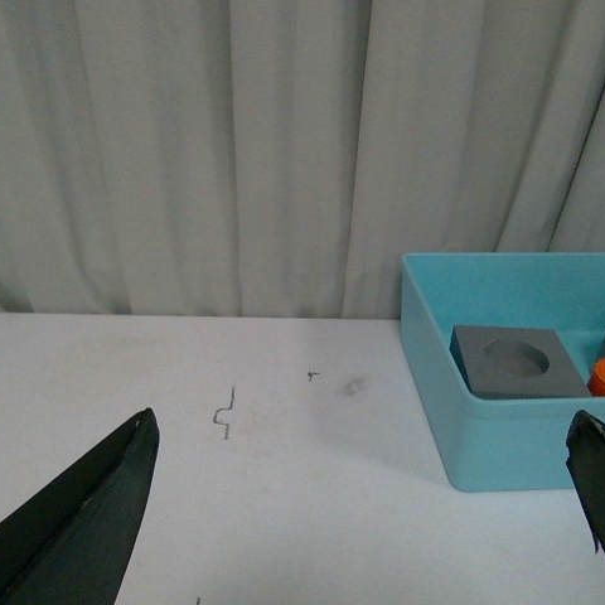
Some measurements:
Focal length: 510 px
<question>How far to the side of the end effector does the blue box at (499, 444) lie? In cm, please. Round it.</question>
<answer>13 cm right, approximately.</answer>
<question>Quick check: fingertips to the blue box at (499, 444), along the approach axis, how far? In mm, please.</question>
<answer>183 mm in the pointing direction.</answer>
